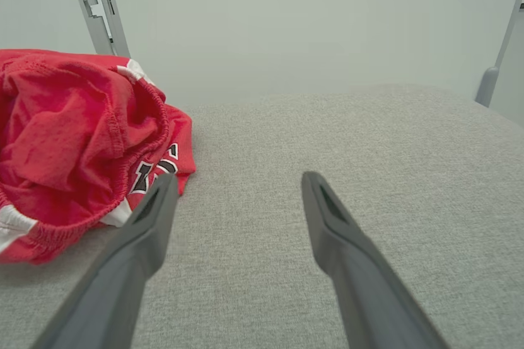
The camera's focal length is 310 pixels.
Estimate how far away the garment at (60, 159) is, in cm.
21.7
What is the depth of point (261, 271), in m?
0.213
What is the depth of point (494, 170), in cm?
27.8
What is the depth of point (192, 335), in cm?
18.3
